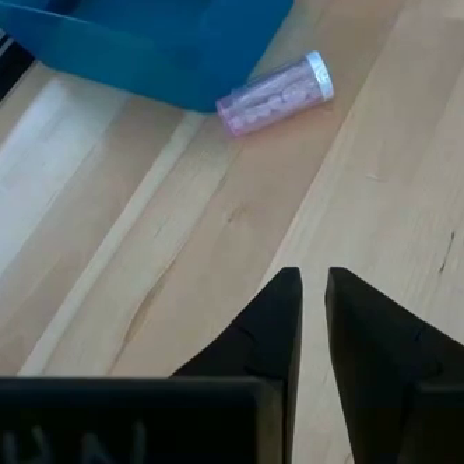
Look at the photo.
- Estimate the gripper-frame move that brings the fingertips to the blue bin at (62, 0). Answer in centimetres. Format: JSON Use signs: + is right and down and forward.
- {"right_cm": -16.4, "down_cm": -9.3, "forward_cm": 26.8}
